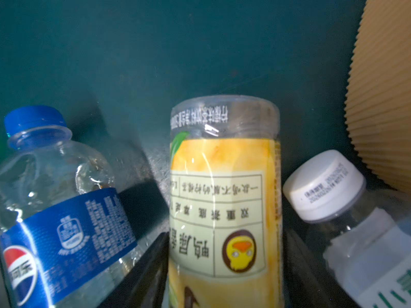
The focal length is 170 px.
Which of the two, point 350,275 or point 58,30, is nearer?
point 350,275

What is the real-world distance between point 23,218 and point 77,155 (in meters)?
0.038

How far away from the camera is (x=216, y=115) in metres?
0.074

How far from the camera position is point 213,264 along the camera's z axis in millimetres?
74

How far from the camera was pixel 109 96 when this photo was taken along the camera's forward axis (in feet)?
0.524

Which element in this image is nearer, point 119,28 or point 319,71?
point 319,71

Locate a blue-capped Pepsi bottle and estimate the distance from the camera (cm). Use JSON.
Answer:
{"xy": [52, 200], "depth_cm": 10.6}

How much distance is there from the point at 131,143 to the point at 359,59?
0.183 m

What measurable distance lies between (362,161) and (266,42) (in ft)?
0.363

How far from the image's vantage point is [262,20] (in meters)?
0.131

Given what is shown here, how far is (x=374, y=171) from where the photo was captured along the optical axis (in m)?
0.107

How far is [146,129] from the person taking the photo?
0.496 ft

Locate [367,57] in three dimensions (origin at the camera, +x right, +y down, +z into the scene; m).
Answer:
(0.104, -0.057, 0.097)

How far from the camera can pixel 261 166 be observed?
0.075 m

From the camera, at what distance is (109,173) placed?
0.133m

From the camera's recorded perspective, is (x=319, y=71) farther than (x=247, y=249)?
Yes

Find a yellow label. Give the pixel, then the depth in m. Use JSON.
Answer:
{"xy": [223, 187], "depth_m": 0.074}

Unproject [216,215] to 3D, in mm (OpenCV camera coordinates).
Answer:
(5, 24, 74)

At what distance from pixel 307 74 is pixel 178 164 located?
0.117 metres
